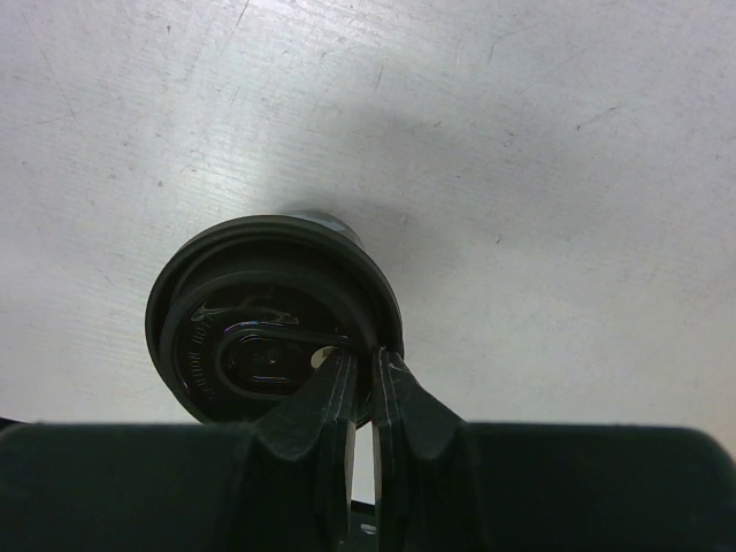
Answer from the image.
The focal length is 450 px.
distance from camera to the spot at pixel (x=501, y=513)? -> Depth: 2.9 centimeters.
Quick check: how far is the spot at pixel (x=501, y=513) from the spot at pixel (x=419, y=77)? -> Just about 21.5 centimeters.
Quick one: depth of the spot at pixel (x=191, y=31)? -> Its depth is about 20.4 centimeters.
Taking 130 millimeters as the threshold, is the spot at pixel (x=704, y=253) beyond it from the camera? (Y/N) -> Y
